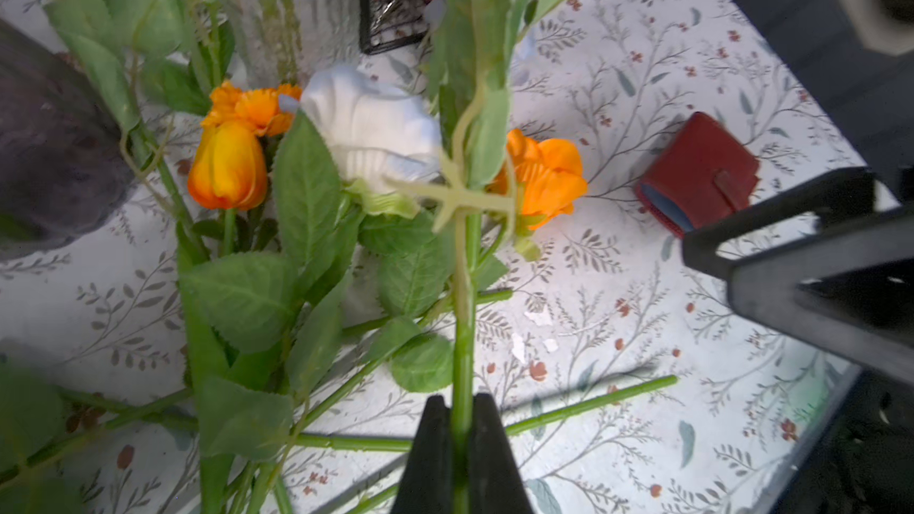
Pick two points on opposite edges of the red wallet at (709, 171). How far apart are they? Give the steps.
Physical size ≈ 9.9 cm
Edge pixels: (663, 225), (737, 140)
Apparent size = sqrt((737 - 663)^2 + (225 - 140)^2) = 113 px
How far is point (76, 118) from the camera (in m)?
0.167
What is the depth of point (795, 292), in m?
0.105
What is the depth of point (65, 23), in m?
0.181
